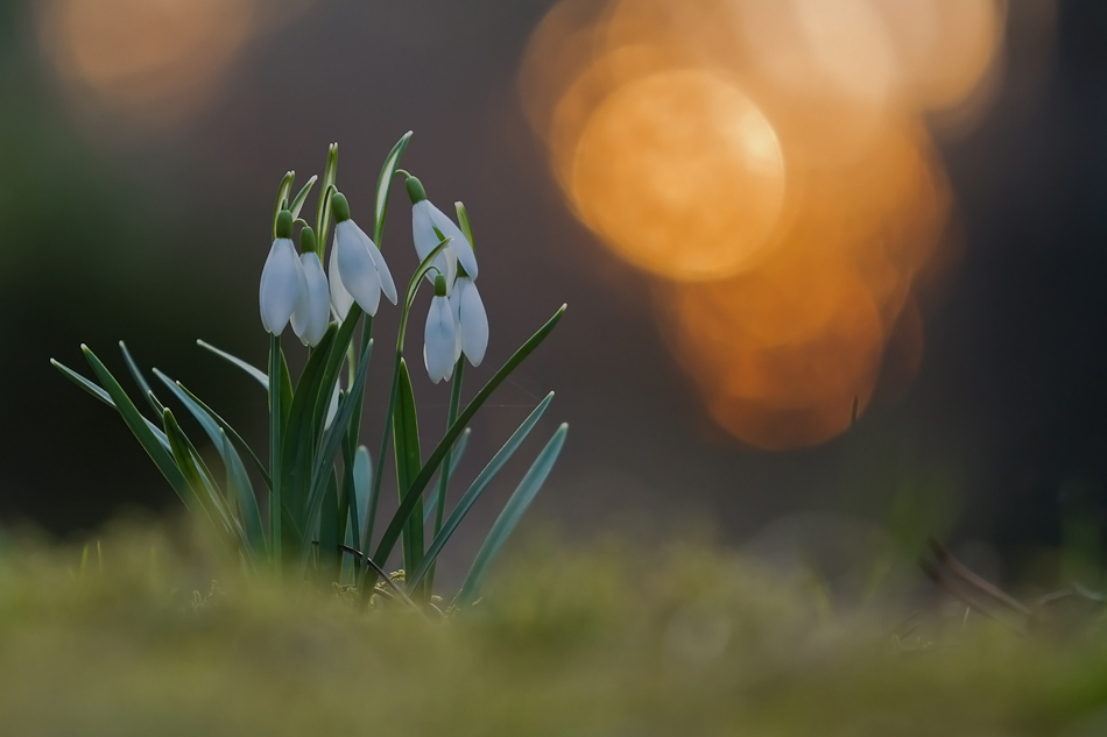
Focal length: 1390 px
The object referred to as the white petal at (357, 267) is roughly 2.4 centimeters long.
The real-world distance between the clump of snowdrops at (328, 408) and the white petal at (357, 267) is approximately 4.3 centimeters.
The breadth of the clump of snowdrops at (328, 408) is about 13.0 centimeters.
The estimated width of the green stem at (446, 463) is 0.2 centimeters.
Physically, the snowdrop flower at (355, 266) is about 3.1 centimeters in length.
